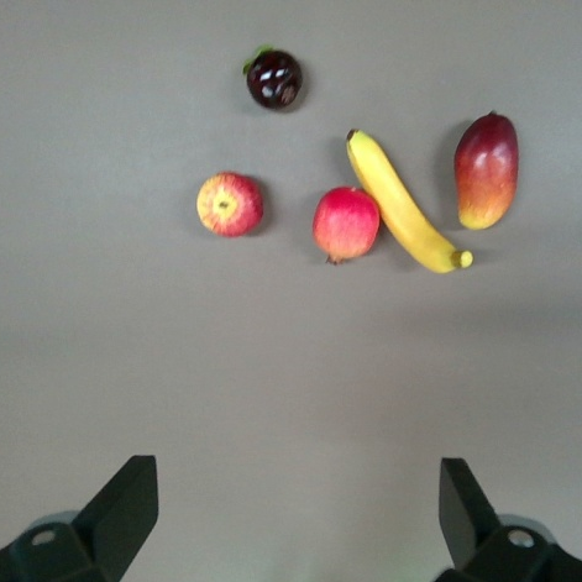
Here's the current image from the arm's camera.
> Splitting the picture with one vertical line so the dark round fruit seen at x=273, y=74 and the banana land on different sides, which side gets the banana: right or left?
Right
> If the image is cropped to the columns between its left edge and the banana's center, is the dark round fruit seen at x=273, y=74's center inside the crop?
Yes
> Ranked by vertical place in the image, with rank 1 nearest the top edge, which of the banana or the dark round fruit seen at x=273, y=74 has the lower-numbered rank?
The dark round fruit
